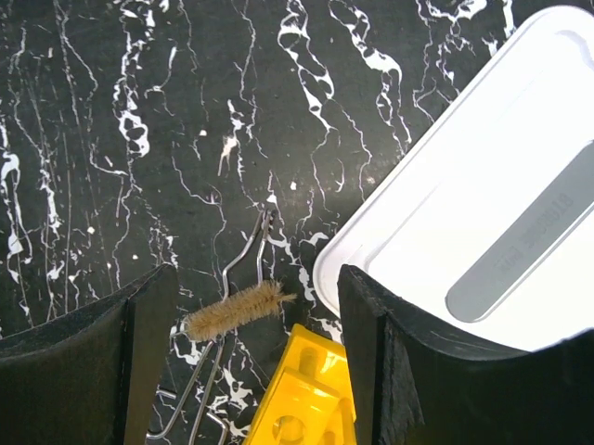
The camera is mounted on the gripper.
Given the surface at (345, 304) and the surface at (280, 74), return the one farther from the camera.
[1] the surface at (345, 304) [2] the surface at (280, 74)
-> [2] the surface at (280, 74)
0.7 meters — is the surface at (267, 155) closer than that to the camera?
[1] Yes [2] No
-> [1] Yes
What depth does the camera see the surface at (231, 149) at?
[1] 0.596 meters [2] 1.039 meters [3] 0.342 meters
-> [3] 0.342 meters
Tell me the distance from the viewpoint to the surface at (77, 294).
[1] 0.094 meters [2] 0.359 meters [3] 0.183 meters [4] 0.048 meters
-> [2] 0.359 meters
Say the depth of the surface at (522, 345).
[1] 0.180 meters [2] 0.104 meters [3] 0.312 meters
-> [3] 0.312 meters
